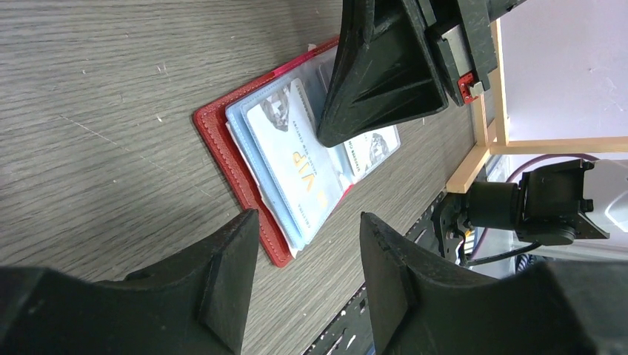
[request] If I wanted my jaws lined up with the tucked VIP card at (280, 118), how far would I slide sideways (inches)? Just the number. Positive means right.
[reply] -0.7
[request] How far in the gripper's pointing direction does the tucked VIP card at (280, 118) lie beyond the fingertips (inches)? Just the number.
[reply] 2.5
[request] Tell me the along-axis distance from the gripper's tips to the red card holder at (210, 118). Answer in inches. Just the number.
[reply] 1.6
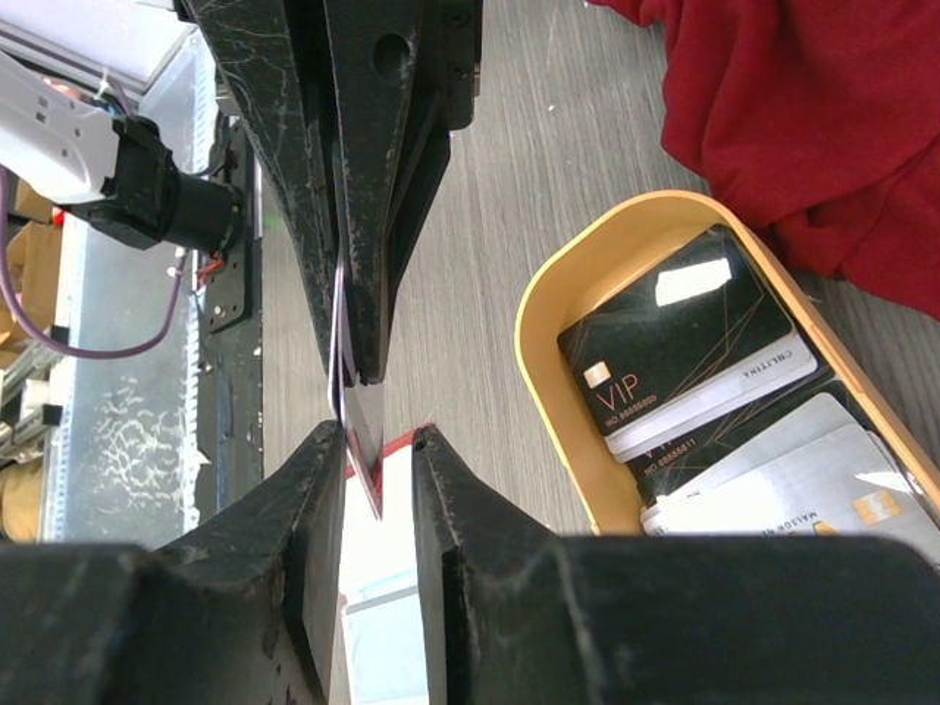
[request] If I wanted my jaws lined up with the card holder at (651, 226), how far would I slide sideways (inches)? Just the number. Use signs: + is right.
[reply] 4.4
[request] How far in the gripper's pointing direction does the black VIP card at (693, 316) lie beyond the fingertips (inches)? Just the number.
[reply] 3.7
[request] Tell me the along-axis distance from the gripper's tips to the card holder at (651, 226). Answer in inches. Just the number.
[reply] 5.0
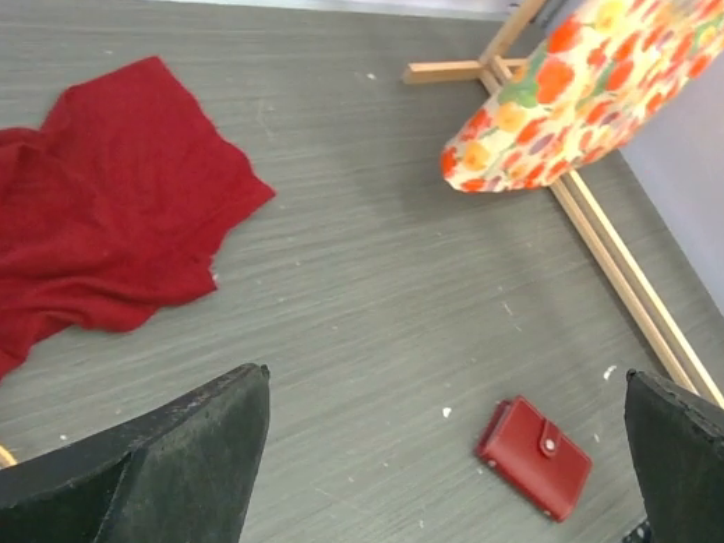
[request] If I wanted my jaws lined up with the red cloth at (42, 231), how far would I slide sideways (inches)? Just the number. Use signs: + is right.
[reply] -11.9
[request] How far in the gripper's pointing direction does the red cloth at (42, 231) lie beyond the fingertips (inches)? Just the number.
[reply] 9.4
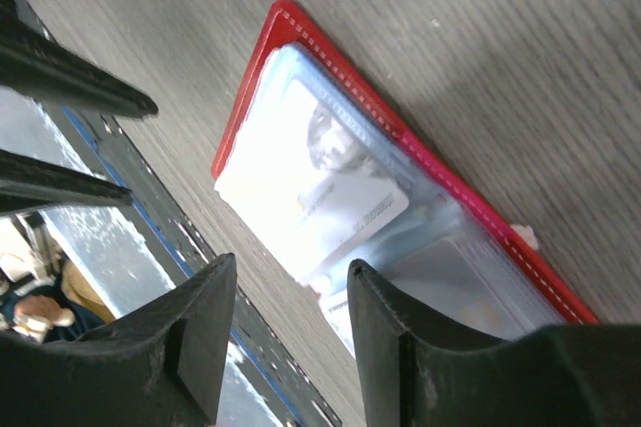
[request] How far in the gripper's pointing direction does the red card holder at (290, 27) lie beyond the fingertips (inches)? Just the number.
[reply] 1.7
